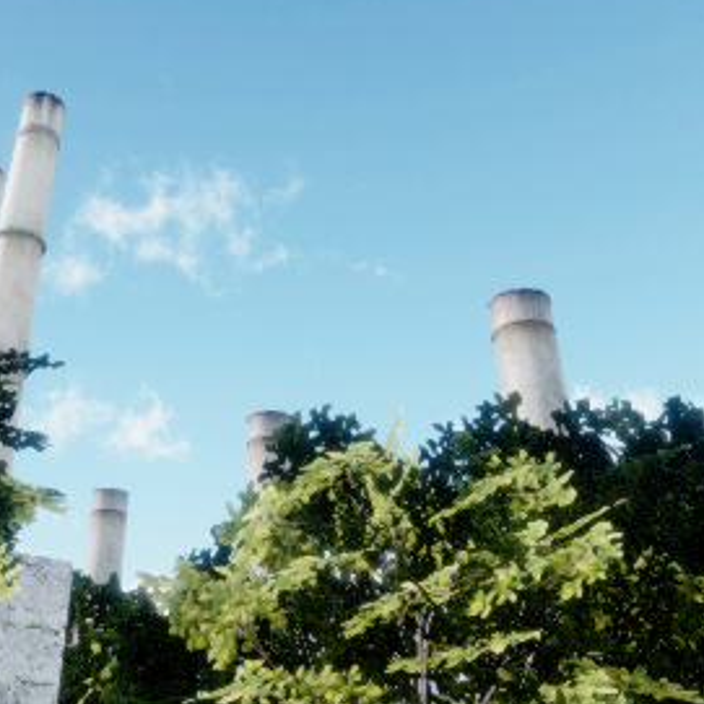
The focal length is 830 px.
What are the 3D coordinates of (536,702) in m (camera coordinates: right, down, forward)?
(2.07, 4.09, 10.38)

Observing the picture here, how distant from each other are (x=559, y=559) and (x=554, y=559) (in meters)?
0.08

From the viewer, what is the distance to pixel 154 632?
23.7 meters

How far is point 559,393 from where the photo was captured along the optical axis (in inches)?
2856

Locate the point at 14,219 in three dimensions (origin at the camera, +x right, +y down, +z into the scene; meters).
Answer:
(-15.35, -5.95, 35.60)

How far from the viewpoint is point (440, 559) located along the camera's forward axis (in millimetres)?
10355

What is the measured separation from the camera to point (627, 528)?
11.1m

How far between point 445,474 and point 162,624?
15.7m

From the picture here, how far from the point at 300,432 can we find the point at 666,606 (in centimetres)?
482

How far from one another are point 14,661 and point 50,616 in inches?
50.2

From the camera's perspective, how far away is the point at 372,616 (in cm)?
994

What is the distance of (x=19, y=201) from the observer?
3607 centimetres

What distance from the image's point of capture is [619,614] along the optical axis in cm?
1056

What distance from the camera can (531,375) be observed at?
72.7m

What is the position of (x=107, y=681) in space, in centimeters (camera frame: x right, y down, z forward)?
(-894, 1177, 2981)

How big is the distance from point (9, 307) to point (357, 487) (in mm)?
26918

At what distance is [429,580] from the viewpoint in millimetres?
9621
